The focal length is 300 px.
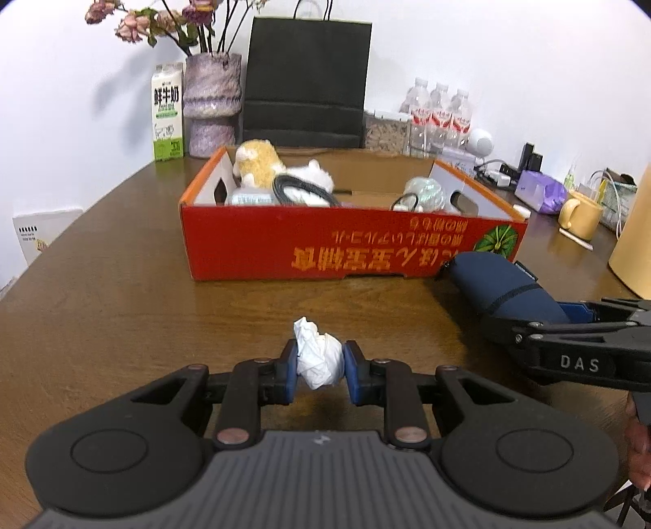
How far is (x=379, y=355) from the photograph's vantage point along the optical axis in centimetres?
20.2

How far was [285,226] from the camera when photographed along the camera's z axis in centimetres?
22.6

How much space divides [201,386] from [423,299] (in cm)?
21.5

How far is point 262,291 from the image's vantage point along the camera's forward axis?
24.8 cm

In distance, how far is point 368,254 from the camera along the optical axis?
25.3 centimetres

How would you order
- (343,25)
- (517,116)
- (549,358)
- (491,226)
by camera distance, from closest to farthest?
(549,358)
(491,226)
(343,25)
(517,116)

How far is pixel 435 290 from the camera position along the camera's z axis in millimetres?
269

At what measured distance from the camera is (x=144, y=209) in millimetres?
372

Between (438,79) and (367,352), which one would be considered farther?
(438,79)

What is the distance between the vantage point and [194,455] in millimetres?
50

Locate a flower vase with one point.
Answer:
[210, 104]

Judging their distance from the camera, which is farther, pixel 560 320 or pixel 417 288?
pixel 417 288

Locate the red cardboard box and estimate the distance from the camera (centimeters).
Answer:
(350, 248), 24.7 centimeters

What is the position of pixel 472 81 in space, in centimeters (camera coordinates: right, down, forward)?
(40.8, -52.1, 63.2)

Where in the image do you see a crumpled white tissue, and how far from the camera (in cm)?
(317, 358), 13.3 cm

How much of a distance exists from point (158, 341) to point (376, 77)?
73.6 centimetres

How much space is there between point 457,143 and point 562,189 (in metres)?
0.302

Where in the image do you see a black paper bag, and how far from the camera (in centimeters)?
(307, 81), 54.4 centimeters

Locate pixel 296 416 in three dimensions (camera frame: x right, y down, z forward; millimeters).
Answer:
(-15, 82, 159)

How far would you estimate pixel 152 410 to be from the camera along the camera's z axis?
0.063 meters

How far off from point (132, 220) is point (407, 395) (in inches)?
15.62

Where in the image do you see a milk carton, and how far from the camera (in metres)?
[167,112], 0.552 metres
